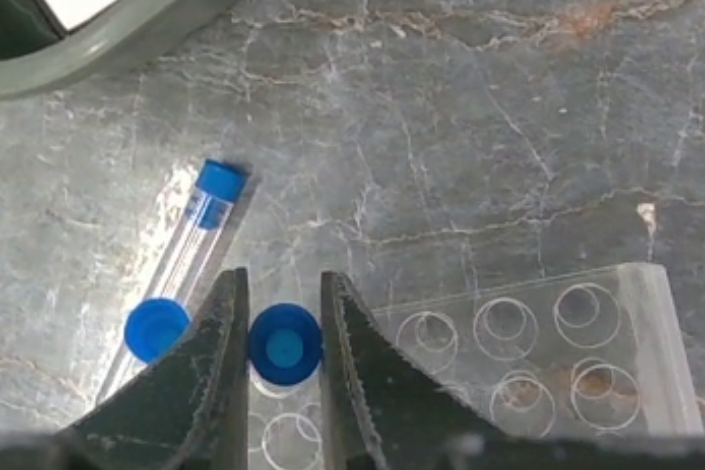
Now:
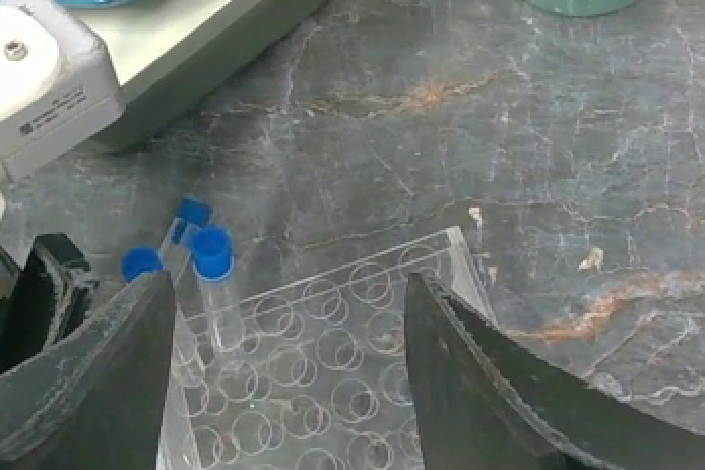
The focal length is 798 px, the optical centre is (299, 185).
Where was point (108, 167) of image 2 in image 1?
[97, 95]
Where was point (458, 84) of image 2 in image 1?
[635, 2]
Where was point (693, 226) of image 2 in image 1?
out of view
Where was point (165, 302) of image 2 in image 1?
on the gripper
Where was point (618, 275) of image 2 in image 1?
out of view
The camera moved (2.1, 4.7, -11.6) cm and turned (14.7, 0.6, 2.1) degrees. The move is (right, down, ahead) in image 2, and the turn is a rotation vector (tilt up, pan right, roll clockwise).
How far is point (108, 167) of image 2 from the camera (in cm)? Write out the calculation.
Same point in image 1: (97, 95)
Lens distortion: small
Without the rotation = (97, 95) rotated by (-14.7, -0.6, -2.1) degrees = (88, 309)
Disparity in y = 309 − 167 = 142 px
Pixels from centre = 309 − 185 = 124 px
Depth = (focal length × move down − pixels from centre × move ahead) / disparity = (798 × 4.7 − 124 × (-11.6)) / 142 = (3750.6 − (-1438.4)) / 142 = 5189 / 142 = 36.5 cm
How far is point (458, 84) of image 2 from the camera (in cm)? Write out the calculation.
Same point in image 1: (635, 2)
Lens distortion: small
Without the rotation = (635, 2) rotated by (-14.7, -0.6, -2.1) degrees = (613, 199)
Disparity in x = 613 − 458 = 155 px
Pixels from centre = 613 − 299 = 314 px
Depth = (focal length × move right − pixels from centre × move ahead) / disparity = (798 × 2.1 − 314 × (-11.6)) / 155 = (1675.8 − (-3642.4)) / 155 = 5318.2 / 155 = 34.3 cm
